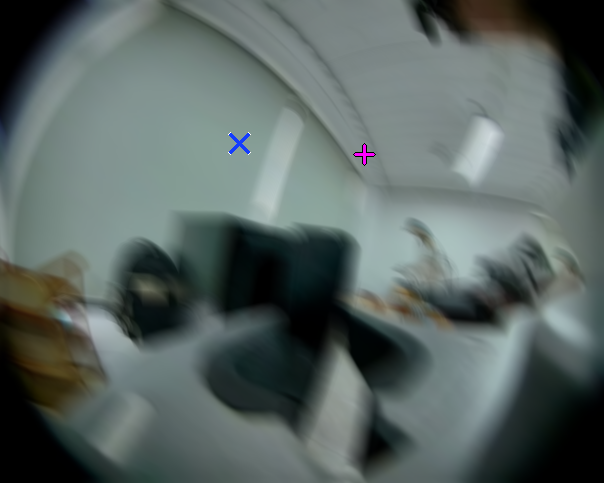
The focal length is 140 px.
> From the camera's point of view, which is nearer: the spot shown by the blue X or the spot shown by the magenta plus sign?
The spot shown by the blue X.
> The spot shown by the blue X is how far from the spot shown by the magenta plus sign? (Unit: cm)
It's about 224 centimetres.
